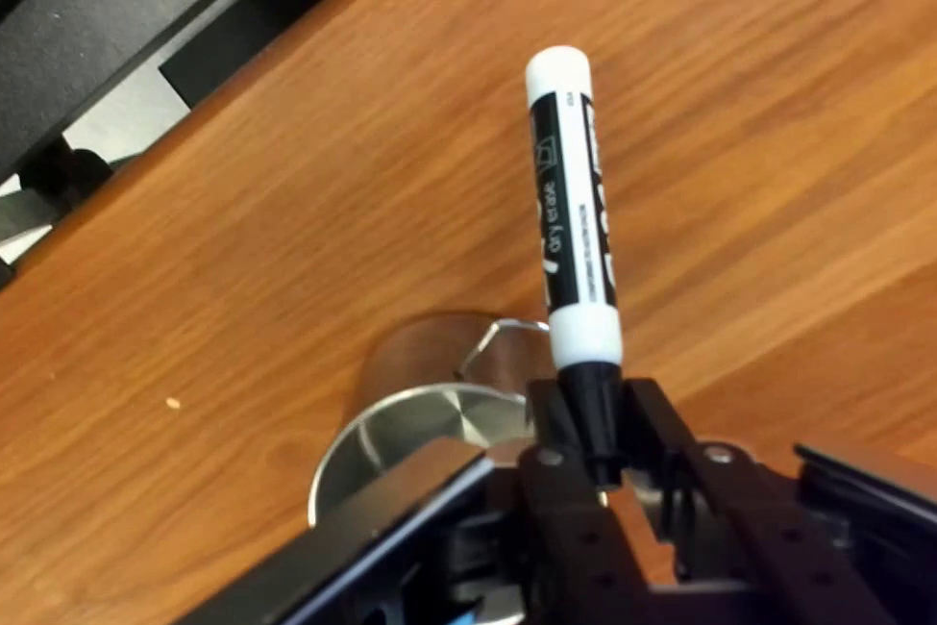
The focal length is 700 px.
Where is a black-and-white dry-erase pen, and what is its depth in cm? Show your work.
Location: (583, 320)
Endpoints: (543, 255), (608, 248)
Size in pixels = √((608 − 543)² + (255 − 248)²) = 65 px
Physical size ≈ 1.6 cm
Depth = focal length × physical size ÷ size in pixels = 700 × 1.6 ÷ 65 = 17.2 cm
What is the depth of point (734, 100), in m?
0.24
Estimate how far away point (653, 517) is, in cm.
14.2
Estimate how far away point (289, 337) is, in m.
0.28
